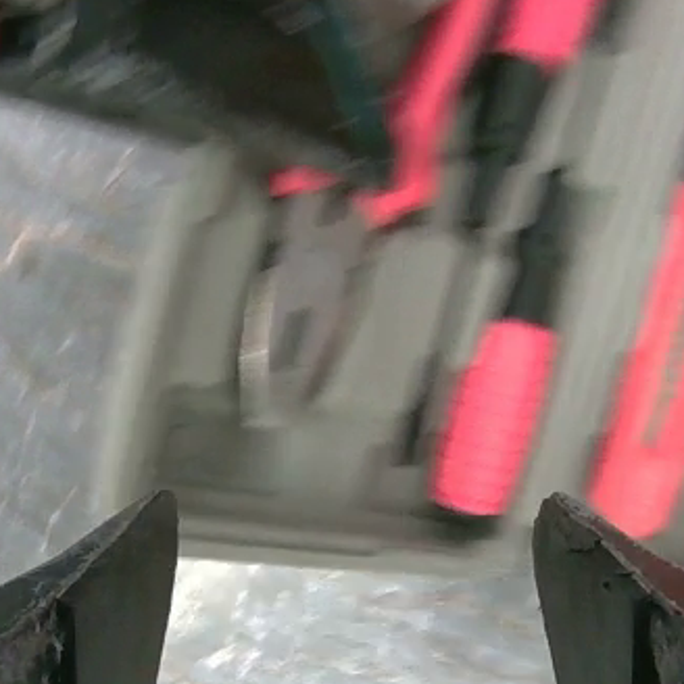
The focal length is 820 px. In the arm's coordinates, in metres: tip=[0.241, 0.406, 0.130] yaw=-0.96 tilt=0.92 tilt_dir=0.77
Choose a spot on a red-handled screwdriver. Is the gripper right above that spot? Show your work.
Red-handled screwdriver: pixel (497, 405)
Where the gripper would land: (405, 490)
Gap right in the picture ≈ 0.024 m
Gap up in the picture ≈ 0.021 m
Picture right, in the arm's axes = (cos(yaw), sin(yaw)) = (cos(-0.96), sin(-0.96)) = (0.574, -0.819)
Picture up, in the arm's axes = (-sin(yaw), cos(yaw)) = (0.819, 0.574)
Move = gap right × picture right + gap up × picture up = 0.024 × (0.574, -0.819) + 0.021 × (0.819, 0.574) = (0.031, -0.008) m
Target = tip + move = (0.241, 0.406) + (0.031, -0.008) = (0.272, 0.398) m
Distance to move = √(0.031² + (-0.008)²) = 0.032 m
Lined up (within 0.02 m)? 0.032 ≥ 0.02, so no
